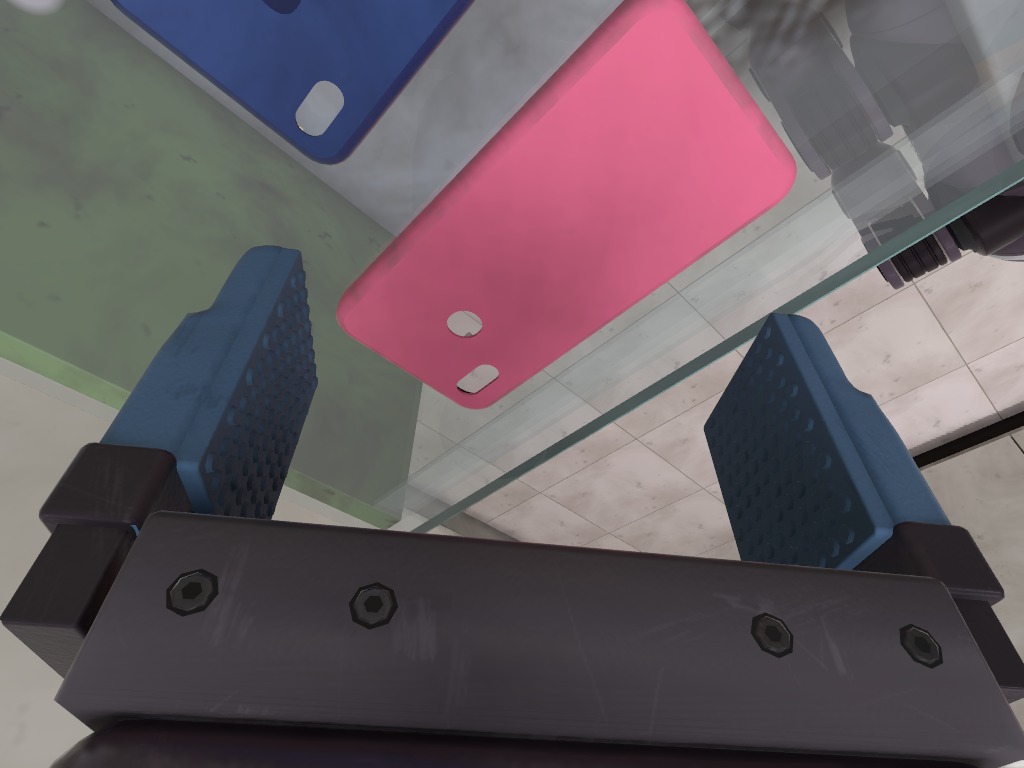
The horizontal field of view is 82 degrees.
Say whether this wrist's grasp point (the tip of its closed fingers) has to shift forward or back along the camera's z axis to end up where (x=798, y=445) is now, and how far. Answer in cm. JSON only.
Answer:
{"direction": "back", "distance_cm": 2.3}

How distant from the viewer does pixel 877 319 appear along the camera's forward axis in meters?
1.517

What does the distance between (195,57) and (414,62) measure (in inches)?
2.45

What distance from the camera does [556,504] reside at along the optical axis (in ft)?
6.994

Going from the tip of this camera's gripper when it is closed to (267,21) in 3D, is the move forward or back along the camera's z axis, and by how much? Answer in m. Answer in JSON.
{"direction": "forward", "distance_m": 0.030}

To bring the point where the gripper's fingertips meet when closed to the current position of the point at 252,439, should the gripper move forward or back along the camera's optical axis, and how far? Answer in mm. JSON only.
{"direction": "back", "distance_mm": 36}

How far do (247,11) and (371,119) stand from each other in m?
0.041

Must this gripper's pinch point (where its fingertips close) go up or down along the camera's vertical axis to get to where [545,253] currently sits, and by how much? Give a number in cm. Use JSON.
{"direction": "up", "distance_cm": 3.9}

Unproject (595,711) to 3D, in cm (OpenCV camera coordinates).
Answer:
(0.8, 3.1, 5.6)

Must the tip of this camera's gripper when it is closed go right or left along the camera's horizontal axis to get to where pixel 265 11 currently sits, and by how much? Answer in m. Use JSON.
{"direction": "left", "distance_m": 0.071}

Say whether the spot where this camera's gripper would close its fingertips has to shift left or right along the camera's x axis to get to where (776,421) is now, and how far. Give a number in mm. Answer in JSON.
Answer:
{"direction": "right", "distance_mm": 48}

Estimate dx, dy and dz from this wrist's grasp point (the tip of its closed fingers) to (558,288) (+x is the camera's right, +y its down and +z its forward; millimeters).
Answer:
(14, -28, 89)

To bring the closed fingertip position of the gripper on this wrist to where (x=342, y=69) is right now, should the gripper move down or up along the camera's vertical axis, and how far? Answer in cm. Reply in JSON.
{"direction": "up", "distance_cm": 8.3}

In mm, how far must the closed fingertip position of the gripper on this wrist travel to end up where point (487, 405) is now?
138

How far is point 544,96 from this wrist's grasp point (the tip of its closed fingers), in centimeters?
8.9

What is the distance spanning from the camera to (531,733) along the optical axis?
2.18 inches

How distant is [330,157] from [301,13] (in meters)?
0.040

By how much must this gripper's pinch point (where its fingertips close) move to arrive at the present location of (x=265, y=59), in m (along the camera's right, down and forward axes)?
(-0.074, -0.085, 0.037)

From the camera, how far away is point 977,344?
1.576 m

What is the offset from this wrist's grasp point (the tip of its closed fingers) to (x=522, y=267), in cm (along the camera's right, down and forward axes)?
(0.0, -3.5, 8.3)
